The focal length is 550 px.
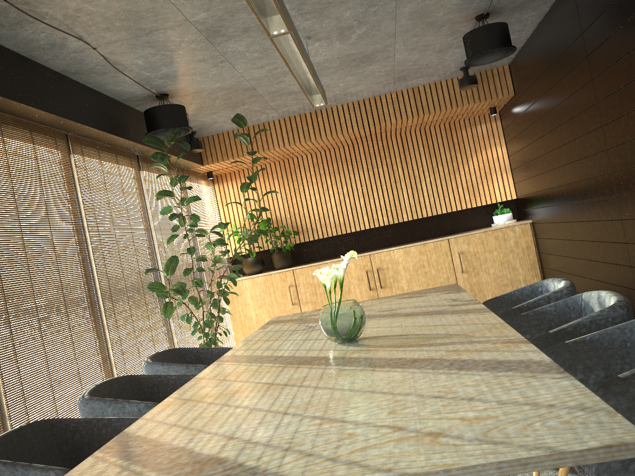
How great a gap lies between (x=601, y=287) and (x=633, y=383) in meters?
4.34

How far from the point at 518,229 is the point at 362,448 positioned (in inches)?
285

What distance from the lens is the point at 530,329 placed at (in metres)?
3.52

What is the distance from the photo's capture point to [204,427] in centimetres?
219

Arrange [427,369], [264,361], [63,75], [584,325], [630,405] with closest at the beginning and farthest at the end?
[630,405], [427,369], [584,325], [264,361], [63,75]

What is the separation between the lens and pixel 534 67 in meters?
6.66

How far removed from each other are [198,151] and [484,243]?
4.47 m

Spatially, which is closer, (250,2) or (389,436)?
(389,436)

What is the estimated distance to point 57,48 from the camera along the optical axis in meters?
4.38

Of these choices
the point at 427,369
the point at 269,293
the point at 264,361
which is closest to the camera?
the point at 427,369

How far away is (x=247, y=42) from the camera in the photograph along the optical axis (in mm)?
5031

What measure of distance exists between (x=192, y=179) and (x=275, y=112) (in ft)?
5.74

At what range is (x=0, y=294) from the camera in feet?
12.9

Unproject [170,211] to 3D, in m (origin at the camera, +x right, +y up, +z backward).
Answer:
(-1.81, 0.33, -6.80)

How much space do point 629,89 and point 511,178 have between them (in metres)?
4.49

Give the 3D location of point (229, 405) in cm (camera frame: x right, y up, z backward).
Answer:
(-40, -75, -246)

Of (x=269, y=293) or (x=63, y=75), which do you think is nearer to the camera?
(x=63, y=75)

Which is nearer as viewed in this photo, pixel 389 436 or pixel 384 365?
pixel 389 436

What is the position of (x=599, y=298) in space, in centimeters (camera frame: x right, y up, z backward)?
(168, -36, -327)

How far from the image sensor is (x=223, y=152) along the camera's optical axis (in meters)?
8.28

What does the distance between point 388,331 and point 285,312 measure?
541cm

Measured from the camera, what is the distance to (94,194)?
5.50 metres

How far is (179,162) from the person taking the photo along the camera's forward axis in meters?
7.73
